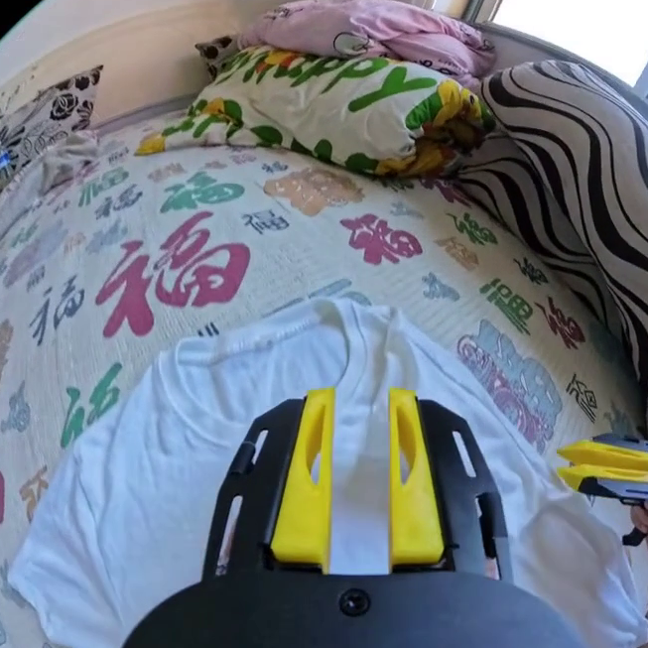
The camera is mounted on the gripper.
Input: Say how much deeper the spot at x=506, y=403 sits than the spot at x=180, y=518. No need to be exact. Tell me briefly.
Output: 12cm.
Input: Is the bed mat at x=438, y=296 less than 24cm from the camera? Yes or no?
Output: No.
Input: camera distance: the spot at x=569, y=204 less than the spot at x=528, y=165? Yes or no?
Output: Yes.
Input: From where this photo was taken, how far away is the spot at x=219, y=416? No need to be exact. Tell me briefly.
Output: About 29cm.
